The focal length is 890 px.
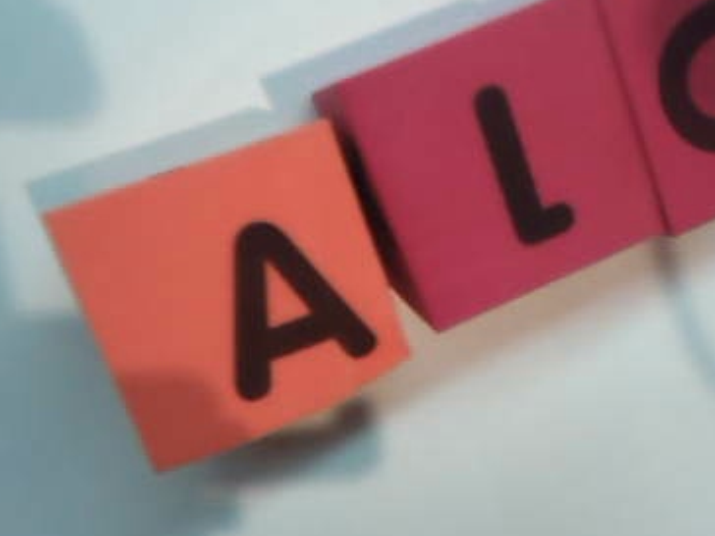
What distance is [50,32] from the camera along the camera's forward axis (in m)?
0.199

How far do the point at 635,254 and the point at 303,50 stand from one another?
0.095 meters

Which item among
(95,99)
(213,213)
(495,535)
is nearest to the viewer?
(213,213)

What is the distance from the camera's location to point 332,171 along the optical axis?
15.9 centimetres

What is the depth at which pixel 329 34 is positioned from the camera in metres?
0.205

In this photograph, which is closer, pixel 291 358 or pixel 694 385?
pixel 291 358

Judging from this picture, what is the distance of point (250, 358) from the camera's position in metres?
0.162

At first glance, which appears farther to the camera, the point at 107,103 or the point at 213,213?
the point at 107,103

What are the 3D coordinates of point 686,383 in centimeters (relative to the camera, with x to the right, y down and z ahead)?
(8.7, 3.1, 22.7)

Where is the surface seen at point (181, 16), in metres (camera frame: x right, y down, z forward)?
(-0.038, -0.054, 0.201)

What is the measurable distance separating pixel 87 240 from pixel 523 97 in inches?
3.15

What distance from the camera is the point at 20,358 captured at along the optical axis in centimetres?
20.8

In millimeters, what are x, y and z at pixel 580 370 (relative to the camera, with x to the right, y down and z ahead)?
(57, 26, 223)

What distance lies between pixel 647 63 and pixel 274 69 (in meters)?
0.084

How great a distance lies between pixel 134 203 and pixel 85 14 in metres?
0.063

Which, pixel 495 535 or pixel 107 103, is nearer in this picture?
pixel 107 103

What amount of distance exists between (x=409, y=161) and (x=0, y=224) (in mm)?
96

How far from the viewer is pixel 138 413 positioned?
16.1cm

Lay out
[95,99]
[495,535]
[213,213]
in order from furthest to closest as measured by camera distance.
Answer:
1. [495,535]
2. [95,99]
3. [213,213]

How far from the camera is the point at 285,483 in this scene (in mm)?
219

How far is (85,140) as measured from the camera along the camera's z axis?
20.3 cm

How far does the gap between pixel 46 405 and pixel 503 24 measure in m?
0.132

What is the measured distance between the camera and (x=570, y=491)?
0.747ft
